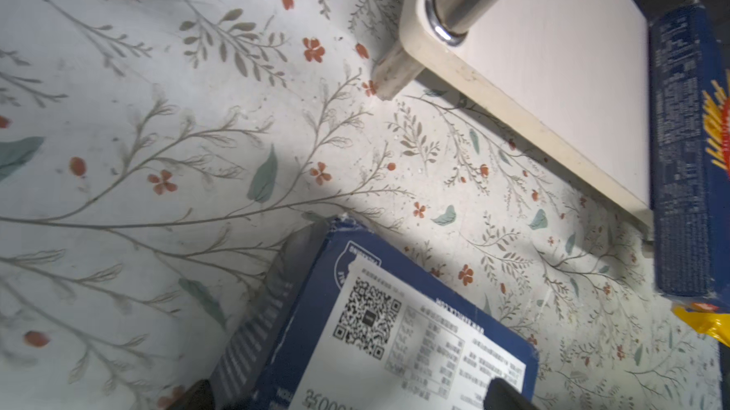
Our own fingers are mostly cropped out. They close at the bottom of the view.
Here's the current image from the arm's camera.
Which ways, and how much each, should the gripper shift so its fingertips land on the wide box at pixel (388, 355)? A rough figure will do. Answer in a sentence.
Your fingertips get to the wide box at pixel (388, 355) if you move the hand 16 mm to the right, 4 mm up and 12 mm forward.
